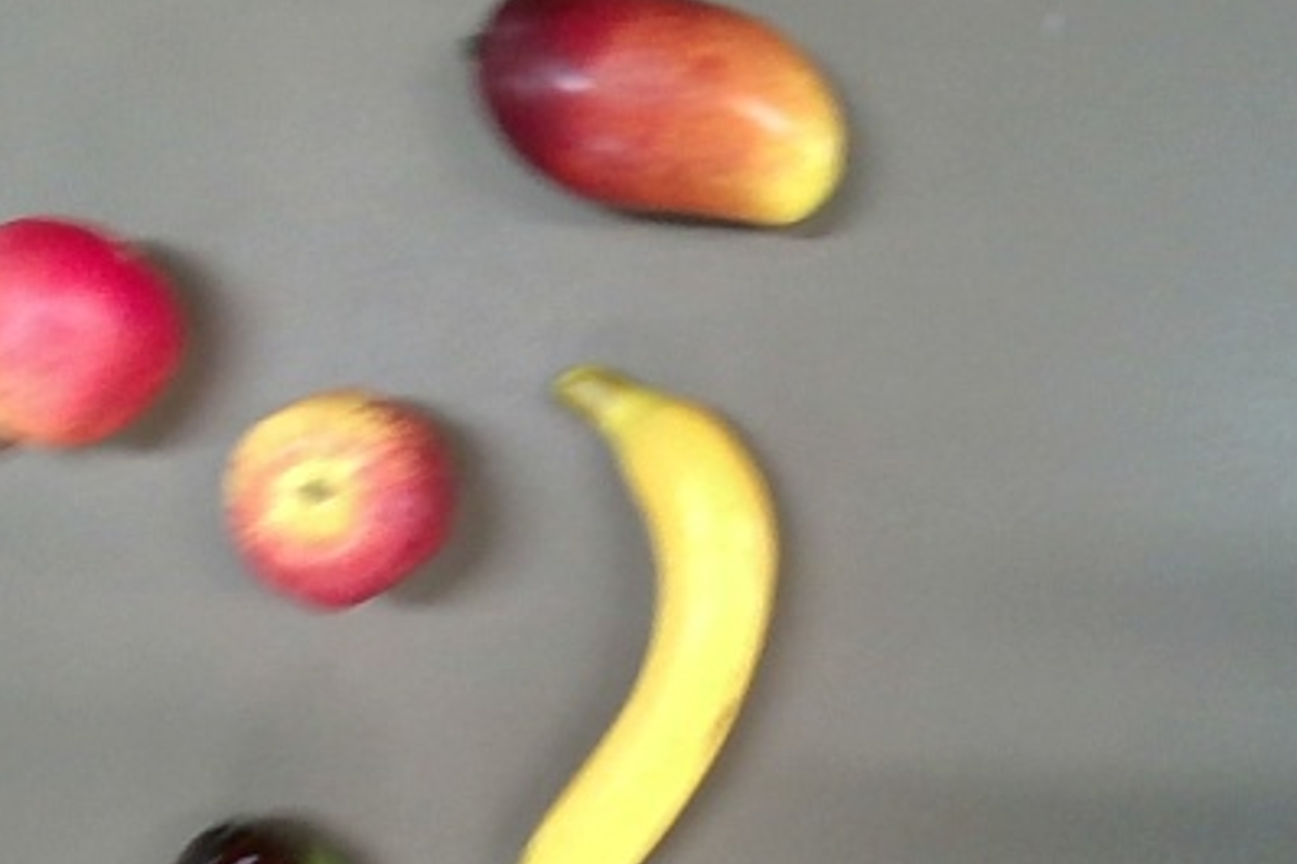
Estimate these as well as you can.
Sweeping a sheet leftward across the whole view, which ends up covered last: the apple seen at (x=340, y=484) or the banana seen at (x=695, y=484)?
The apple.
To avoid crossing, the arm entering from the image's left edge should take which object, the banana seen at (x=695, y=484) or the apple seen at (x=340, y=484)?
The apple.
